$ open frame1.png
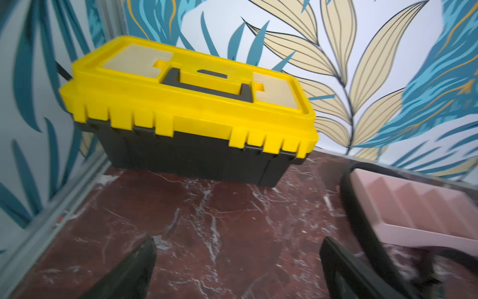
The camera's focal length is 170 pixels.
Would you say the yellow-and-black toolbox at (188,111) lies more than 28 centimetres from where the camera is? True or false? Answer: False.
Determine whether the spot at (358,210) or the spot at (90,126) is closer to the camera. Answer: The spot at (90,126).
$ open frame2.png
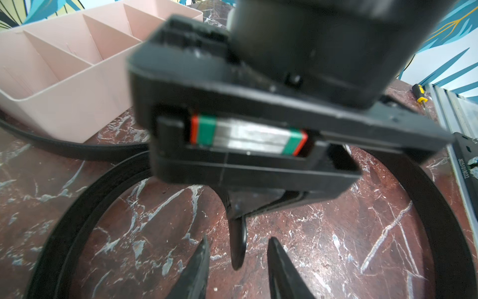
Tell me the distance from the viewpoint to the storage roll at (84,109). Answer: 18.6 centimetres.
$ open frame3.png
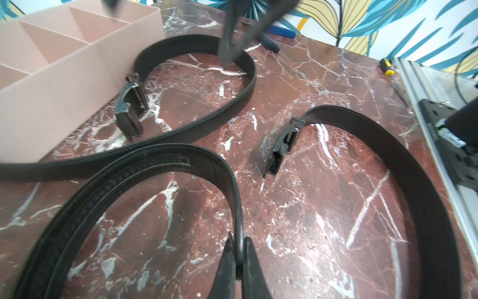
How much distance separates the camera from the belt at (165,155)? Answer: 16.7 centimetres.
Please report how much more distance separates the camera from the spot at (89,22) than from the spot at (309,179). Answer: 4.6 centimetres.
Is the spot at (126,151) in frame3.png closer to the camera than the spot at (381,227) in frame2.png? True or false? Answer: True.
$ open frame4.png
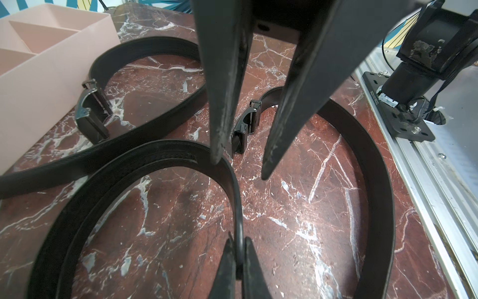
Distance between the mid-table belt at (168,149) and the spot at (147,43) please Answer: 30.3 centimetres.
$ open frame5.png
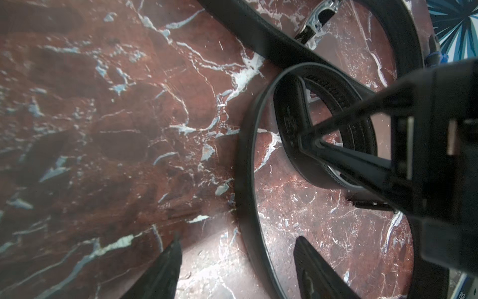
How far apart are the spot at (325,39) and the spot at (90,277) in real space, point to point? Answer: 31.8 centimetres.
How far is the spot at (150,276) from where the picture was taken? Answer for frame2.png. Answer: 14.7 centimetres.
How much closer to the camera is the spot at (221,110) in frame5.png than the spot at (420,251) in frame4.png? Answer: 3.4 centimetres.
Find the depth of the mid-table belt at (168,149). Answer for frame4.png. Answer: 16.0 centimetres.
